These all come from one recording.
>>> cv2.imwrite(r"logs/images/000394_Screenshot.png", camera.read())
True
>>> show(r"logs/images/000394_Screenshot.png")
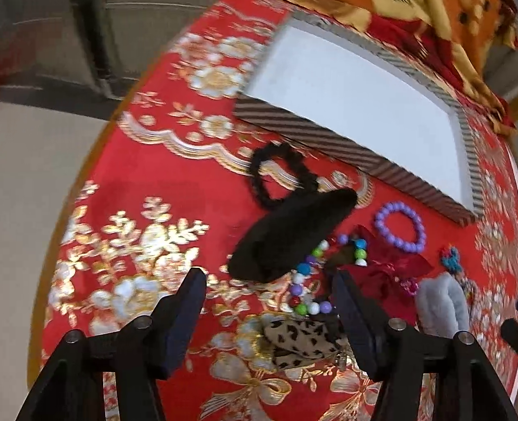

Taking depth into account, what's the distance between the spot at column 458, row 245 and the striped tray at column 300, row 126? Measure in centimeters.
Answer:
approximately 25 cm
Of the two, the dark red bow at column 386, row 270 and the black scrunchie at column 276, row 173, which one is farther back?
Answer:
the black scrunchie
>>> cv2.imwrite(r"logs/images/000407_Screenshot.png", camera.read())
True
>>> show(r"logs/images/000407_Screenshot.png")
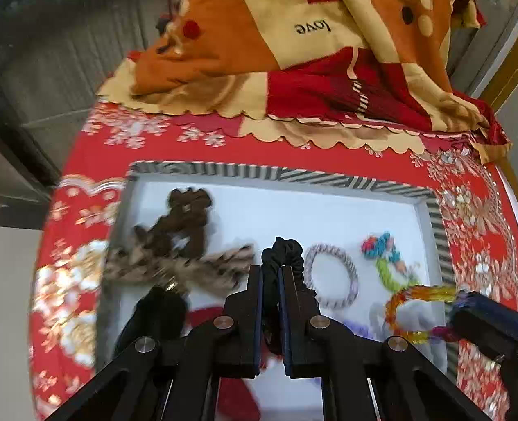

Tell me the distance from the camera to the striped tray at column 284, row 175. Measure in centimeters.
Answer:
approximately 24 cm
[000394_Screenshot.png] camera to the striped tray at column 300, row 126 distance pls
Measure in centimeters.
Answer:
approximately 22 cm
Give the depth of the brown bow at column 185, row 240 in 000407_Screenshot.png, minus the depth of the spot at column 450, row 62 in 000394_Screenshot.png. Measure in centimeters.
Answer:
-15 cm
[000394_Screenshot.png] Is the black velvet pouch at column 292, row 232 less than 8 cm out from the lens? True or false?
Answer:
false
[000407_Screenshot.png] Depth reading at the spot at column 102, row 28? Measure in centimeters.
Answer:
approximately 39 cm
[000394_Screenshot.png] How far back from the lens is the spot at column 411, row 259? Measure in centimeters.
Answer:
approximately 19 cm
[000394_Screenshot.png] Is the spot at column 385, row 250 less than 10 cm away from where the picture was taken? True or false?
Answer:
false
